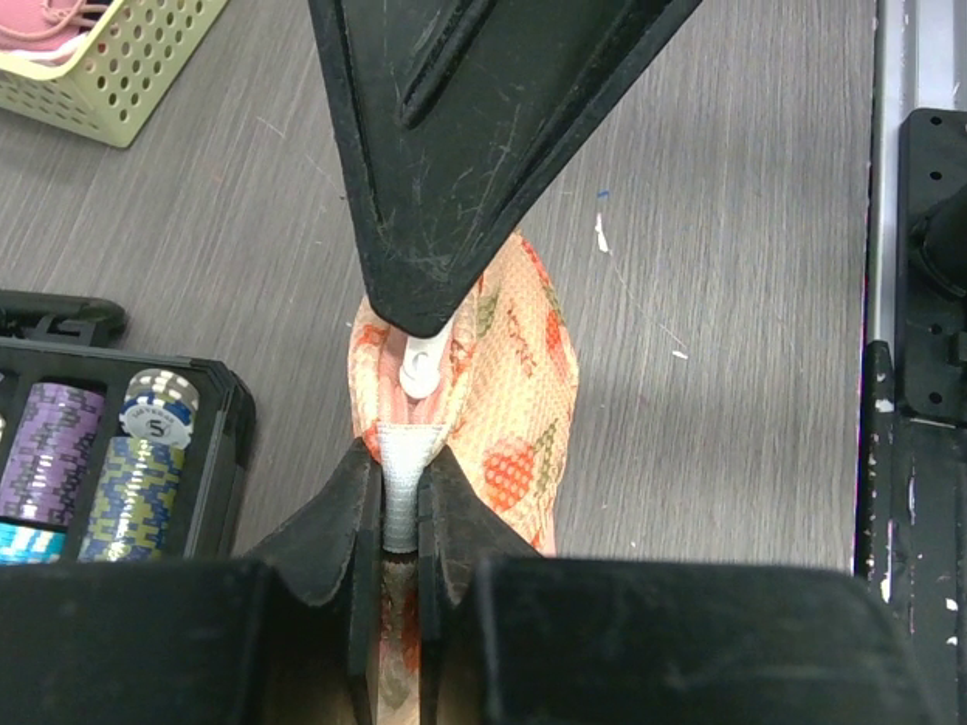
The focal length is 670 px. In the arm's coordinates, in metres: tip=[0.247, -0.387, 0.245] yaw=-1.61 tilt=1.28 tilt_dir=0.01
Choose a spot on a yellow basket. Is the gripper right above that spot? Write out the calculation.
Yellow basket: pixel (92, 93)
Going straight down, the gripper lands at: (397, 456)
Gap right in the image ≈ -0.223 m
Gap up in the image ≈ 0.290 m
Image right, in the arm's axes = (cos(yaw), sin(yaw)) = (cos(-1.61), sin(-1.61)) = (-0.039, -0.999)
Image up, in the arm's axes = (-sin(yaw), cos(yaw)) = (0.999, -0.039)
Move = gap right × image right + gap up × image up = -0.223 × (-0.039, -0.999) + 0.290 × (0.999, -0.039) = (0.298, 0.211) m
New position = tip + move = (0.247, -0.387) + (0.298, 0.211) = (0.545, -0.176) m
Length of the move = √(0.298² + 0.211²) = 0.365 m
Lined up (within 0.02 m)? 0.365 ≥ 0.02, so no
